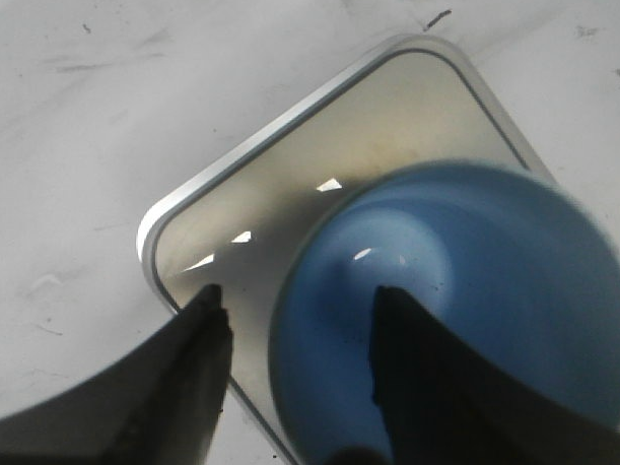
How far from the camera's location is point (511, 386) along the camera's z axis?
0.076 metres

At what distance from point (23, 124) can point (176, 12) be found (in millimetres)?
75

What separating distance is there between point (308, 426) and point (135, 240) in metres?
0.108

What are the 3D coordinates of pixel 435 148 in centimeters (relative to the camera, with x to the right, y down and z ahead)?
(4.4, -2.9, 17.5)

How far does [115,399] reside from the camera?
0.218ft

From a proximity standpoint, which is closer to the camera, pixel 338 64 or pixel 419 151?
pixel 419 151

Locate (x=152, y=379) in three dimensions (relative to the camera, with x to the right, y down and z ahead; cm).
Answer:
(-2.2, 2.1, 7.3)

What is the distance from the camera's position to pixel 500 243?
143mm

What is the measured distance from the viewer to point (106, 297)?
0.205 metres

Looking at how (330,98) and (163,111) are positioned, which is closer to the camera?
(330,98)

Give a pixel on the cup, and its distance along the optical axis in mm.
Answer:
(468, 291), 155 mm

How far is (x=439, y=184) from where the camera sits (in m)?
0.146

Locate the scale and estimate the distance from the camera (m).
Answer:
(286, 180), 0.170 m

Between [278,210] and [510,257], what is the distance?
7.4 cm

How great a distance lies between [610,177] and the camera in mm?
216

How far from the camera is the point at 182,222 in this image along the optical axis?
17.0 centimetres

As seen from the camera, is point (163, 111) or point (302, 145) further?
point (163, 111)

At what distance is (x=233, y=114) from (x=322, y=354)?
10.4 centimetres

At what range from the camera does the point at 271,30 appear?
0.668 ft
